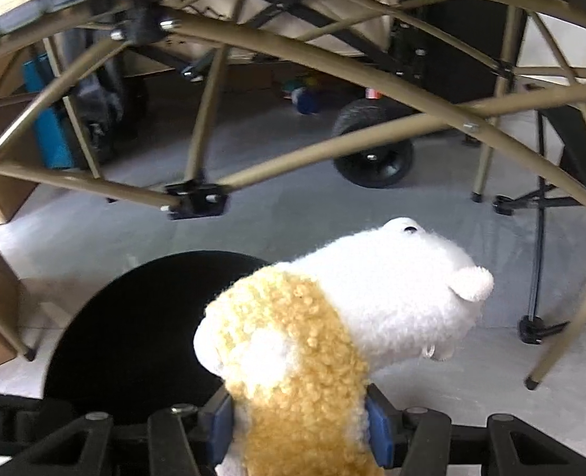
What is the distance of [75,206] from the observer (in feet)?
2.840

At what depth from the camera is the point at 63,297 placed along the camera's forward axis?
25.80 inches

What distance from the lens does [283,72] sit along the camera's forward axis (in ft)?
3.983

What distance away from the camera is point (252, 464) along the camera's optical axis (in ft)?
0.327

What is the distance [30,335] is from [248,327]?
68.6cm

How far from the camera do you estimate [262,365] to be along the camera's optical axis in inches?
4.47

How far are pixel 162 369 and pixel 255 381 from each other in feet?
0.901

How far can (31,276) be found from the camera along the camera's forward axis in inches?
27.79

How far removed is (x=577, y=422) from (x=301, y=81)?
1.096 metres

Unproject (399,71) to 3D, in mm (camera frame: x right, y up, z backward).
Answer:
(190, 312, -660)

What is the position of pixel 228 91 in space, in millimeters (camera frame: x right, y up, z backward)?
(-215, 501, -1256)

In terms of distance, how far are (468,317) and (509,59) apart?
62.5 centimetres

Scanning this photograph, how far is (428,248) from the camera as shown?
0.445ft

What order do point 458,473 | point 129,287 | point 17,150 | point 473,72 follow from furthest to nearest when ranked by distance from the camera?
point 17,150, point 473,72, point 458,473, point 129,287

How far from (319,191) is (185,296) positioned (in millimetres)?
524

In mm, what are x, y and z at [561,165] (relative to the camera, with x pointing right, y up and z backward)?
(536, 168, -652)

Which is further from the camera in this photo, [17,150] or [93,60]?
[17,150]

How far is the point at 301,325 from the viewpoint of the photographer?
0.119 m

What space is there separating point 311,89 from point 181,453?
1.126m

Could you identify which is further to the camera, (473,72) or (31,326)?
(473,72)

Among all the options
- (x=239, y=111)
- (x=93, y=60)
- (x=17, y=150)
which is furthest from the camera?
(x=239, y=111)

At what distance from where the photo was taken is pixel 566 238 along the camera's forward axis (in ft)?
2.243
